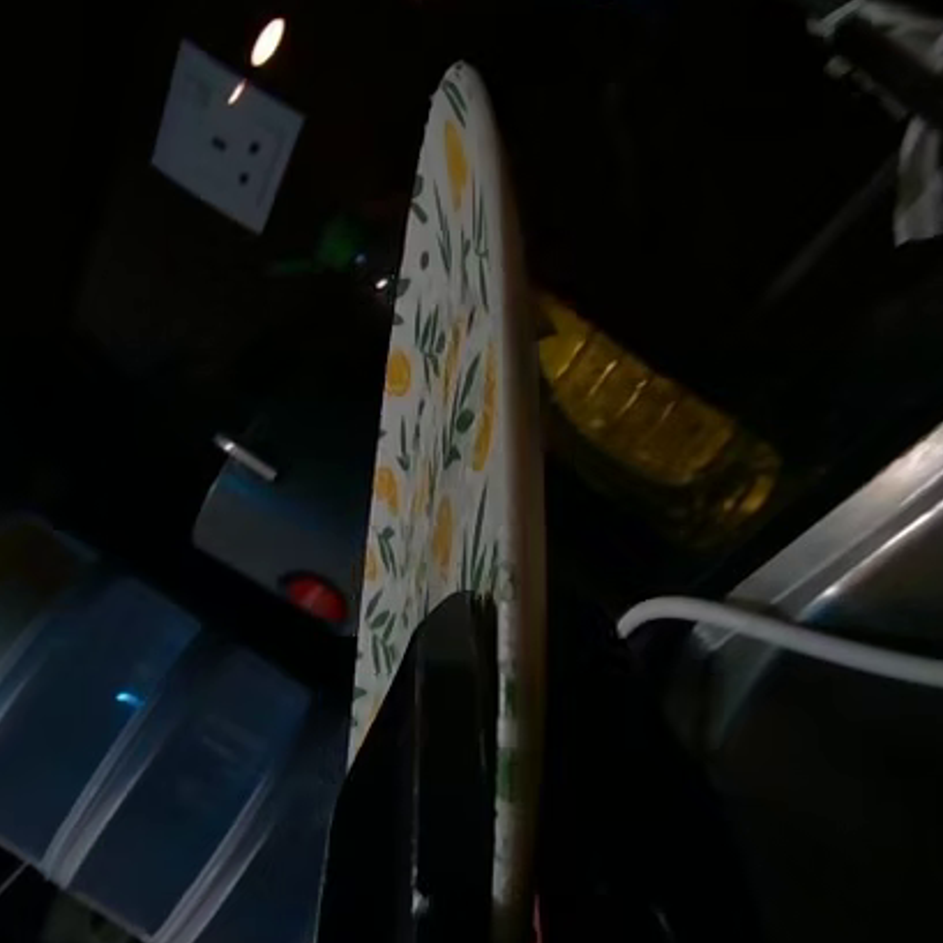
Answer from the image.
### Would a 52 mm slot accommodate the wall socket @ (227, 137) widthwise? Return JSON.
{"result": false}

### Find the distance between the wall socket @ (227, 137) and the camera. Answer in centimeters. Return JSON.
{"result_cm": 54.1}

